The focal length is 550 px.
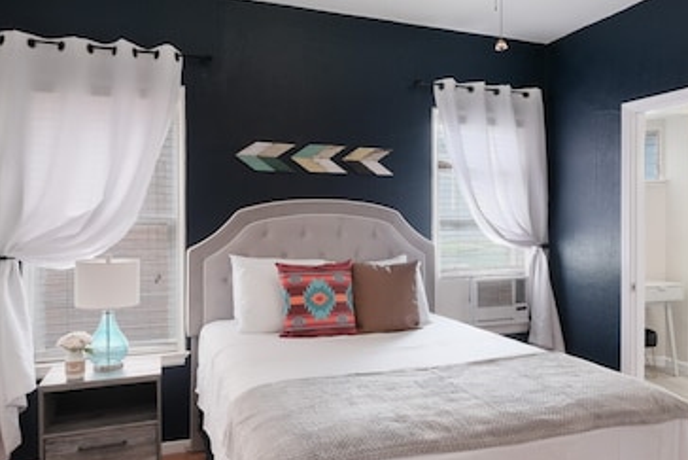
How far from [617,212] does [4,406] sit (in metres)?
3.80

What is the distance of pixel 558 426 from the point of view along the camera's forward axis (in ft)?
5.71

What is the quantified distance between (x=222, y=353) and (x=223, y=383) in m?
0.34

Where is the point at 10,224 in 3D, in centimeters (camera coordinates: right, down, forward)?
(-176, -3, 306)

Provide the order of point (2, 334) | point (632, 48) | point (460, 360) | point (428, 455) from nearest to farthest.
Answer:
point (428, 455)
point (460, 360)
point (2, 334)
point (632, 48)

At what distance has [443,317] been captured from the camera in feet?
12.2

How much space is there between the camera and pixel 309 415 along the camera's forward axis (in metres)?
1.74

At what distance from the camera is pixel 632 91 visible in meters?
3.52

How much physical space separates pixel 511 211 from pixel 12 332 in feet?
10.6

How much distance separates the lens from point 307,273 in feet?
10.1

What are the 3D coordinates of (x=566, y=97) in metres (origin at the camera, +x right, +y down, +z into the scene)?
(1.71, -1.02, 4.12)

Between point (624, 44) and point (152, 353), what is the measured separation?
11.9 ft

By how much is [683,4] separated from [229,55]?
2756 mm

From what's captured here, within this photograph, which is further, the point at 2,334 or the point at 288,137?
the point at 288,137

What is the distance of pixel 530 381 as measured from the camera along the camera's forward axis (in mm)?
2052

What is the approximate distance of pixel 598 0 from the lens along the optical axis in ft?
11.2

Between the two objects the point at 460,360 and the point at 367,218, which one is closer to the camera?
the point at 460,360

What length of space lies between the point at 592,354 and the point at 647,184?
79.0 inches

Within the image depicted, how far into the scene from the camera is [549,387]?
1.98m

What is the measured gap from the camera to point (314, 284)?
3.01 metres

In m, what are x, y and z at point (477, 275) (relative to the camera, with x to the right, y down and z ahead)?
(1.00, 0.34, 4.07)

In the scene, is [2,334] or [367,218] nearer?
[2,334]

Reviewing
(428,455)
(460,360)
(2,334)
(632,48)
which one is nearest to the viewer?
(428,455)
